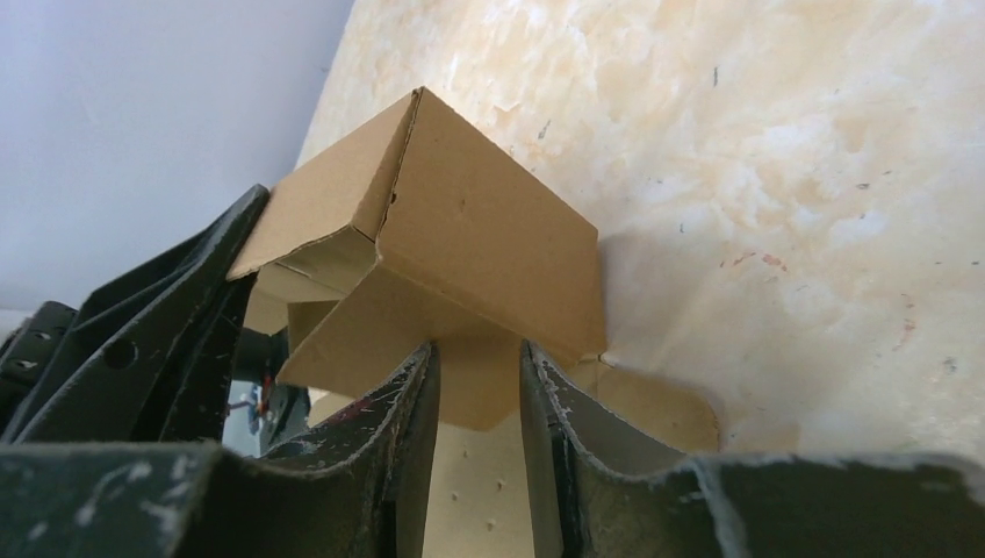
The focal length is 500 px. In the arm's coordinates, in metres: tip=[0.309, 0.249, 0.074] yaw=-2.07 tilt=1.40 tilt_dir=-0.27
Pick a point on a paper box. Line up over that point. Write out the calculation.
Paper box: pixel (415, 244)
Going straight down, the gripper lands at: (480, 351)
Offset right in the image: about 0.015 m (measured in the arm's xy plane; from this camera angle, the point appears left of the landing spot)
Offset up in the image: about 0.018 m
Image right, in the arm's axes = (cos(yaw), sin(yaw)) = (cos(-2.07), sin(-2.07)) = (-0.479, -0.878)
Image up, in the arm's axes = (-sin(yaw), cos(yaw)) = (0.878, -0.479)
Move = offset right * image right + offset up * image up = 0.015 * (-0.479, -0.878) + 0.018 * (0.878, -0.479) = (0.009, -0.022) m
Goal = tip + move = (0.309, 0.249) + (0.009, -0.022) = (0.318, 0.227) m
Length of the move = sqrt(0.009^2 + (-0.022)^2) = 0.024 m
Lined up to begin with (within 0.02 m)? 0.024 >= 0.02, so no
